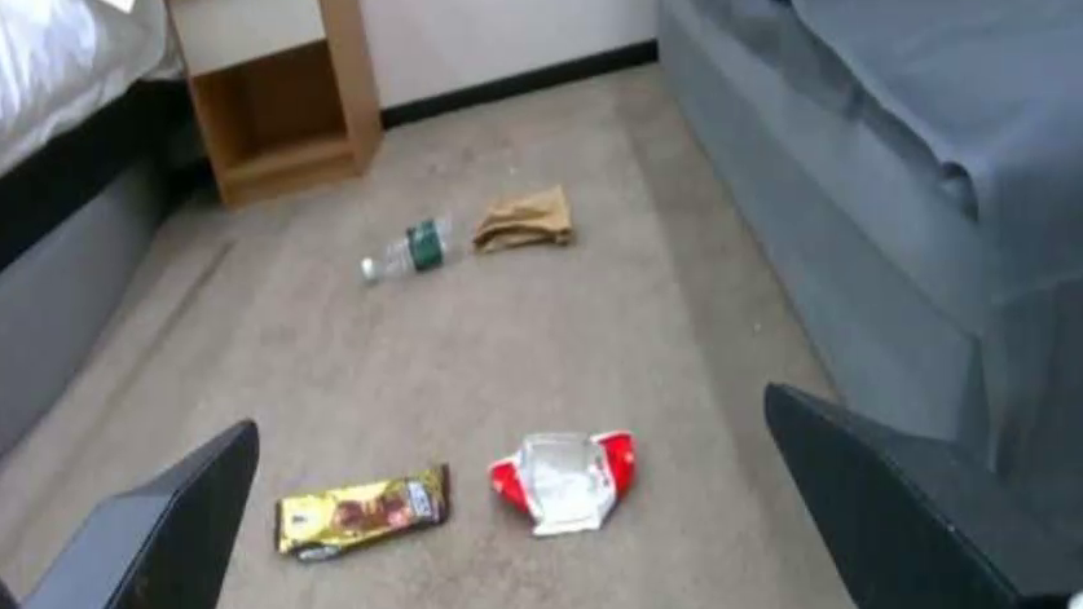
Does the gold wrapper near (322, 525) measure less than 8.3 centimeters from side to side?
yes
